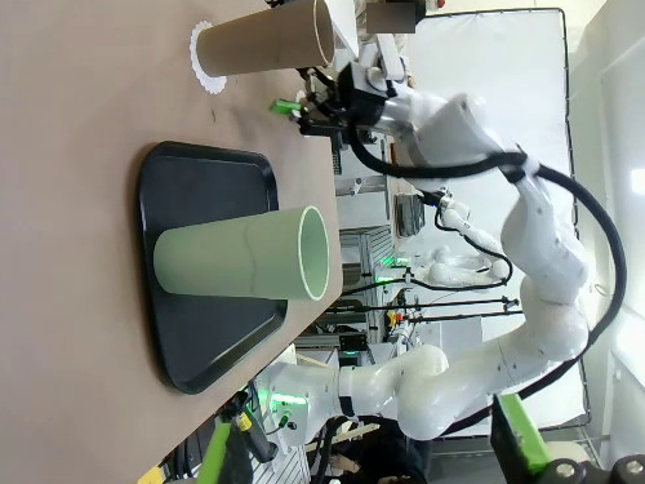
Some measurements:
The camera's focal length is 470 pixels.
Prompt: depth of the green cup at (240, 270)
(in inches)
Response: 15.6 inches.

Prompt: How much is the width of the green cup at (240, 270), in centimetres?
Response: 7.1 centimetres.

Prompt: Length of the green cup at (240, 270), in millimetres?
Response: 177 millimetres.

